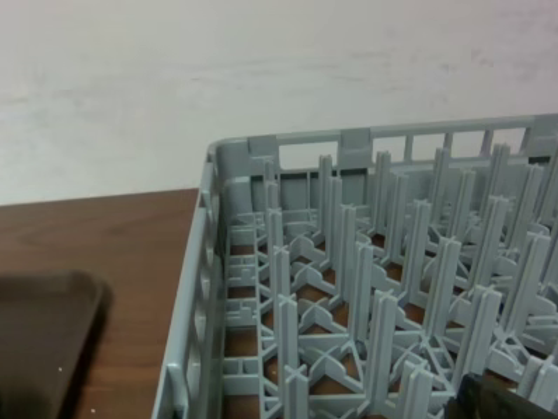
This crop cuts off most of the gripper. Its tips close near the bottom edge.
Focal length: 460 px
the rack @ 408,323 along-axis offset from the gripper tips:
20.7 centimeters
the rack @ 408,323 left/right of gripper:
right
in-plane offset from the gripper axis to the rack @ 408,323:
right 13.5 centimeters, then down 11.4 centimeters
